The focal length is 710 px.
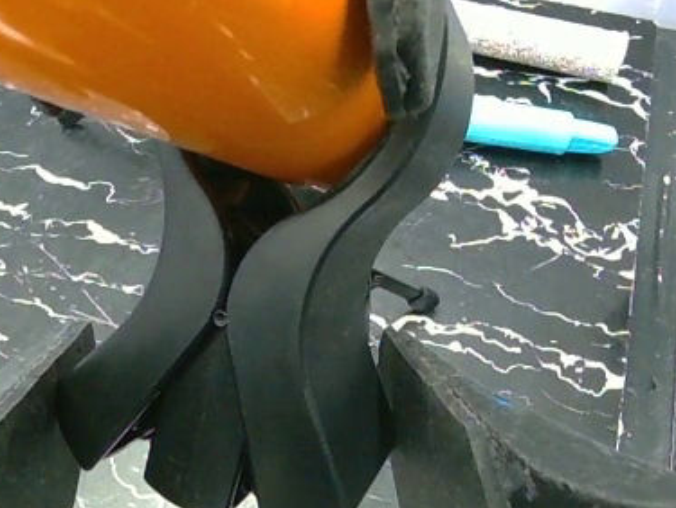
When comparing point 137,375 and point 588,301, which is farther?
point 588,301

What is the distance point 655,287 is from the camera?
0.505 meters

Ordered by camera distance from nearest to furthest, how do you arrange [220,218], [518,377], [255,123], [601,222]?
[255,123], [220,218], [518,377], [601,222]

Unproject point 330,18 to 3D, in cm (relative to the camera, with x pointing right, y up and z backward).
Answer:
(-0.1, 2.3, -7.0)

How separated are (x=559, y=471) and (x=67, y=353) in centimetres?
8.3

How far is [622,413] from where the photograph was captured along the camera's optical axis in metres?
0.445

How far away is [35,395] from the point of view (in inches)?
4.01

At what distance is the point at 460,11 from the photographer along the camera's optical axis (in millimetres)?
612

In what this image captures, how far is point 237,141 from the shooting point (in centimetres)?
8.1

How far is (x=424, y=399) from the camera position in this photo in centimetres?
12.0

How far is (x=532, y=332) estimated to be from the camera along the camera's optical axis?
471 millimetres

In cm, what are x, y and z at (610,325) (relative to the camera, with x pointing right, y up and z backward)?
(17.4, -4.6, -48.0)

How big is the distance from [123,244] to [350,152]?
424mm

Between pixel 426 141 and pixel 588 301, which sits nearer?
pixel 426 141

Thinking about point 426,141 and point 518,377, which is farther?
point 518,377

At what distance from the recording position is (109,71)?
0.205ft

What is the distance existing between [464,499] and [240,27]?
70 millimetres

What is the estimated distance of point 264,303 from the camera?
0.325ft

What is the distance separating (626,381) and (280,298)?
41.1 cm

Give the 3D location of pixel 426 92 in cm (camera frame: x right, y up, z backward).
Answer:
(0.9, 1.7, -7.6)

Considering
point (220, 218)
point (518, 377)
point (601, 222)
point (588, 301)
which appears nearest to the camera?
point (220, 218)
